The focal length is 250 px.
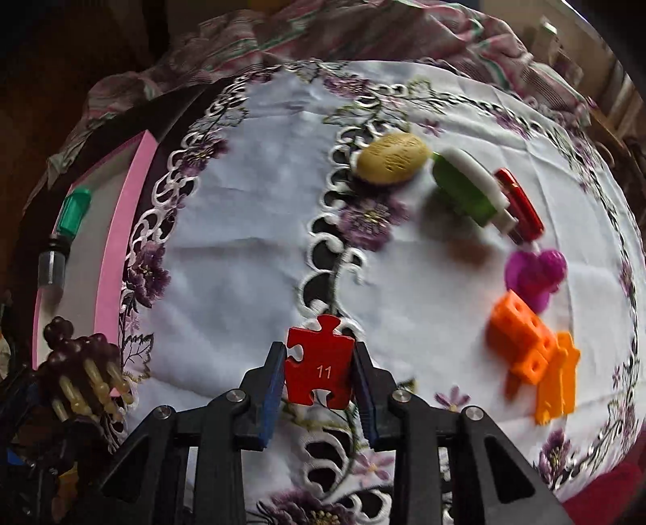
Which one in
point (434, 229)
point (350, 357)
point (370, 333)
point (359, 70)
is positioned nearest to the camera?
point (350, 357)

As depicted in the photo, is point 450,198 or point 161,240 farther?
point 161,240

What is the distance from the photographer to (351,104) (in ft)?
0.742

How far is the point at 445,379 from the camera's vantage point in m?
0.137

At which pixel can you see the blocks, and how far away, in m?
[521, 339], 0.126 m

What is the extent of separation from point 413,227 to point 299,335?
0.122 meters

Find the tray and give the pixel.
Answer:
(117, 259)

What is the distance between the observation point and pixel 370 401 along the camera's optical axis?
3.00 inches

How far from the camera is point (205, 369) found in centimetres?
14.9

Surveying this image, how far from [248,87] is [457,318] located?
0.374m

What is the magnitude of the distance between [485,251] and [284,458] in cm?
20.8

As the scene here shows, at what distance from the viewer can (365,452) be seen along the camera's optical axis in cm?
12.5

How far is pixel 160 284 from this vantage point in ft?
0.565

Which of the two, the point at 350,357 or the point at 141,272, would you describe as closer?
the point at 350,357

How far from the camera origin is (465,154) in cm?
13.7

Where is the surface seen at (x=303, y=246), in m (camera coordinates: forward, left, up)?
(0.175, 0.010, 0.025)

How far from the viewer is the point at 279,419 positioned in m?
0.136

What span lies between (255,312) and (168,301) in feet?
0.244

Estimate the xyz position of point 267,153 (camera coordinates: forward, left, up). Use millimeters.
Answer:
(209, 47, 122)
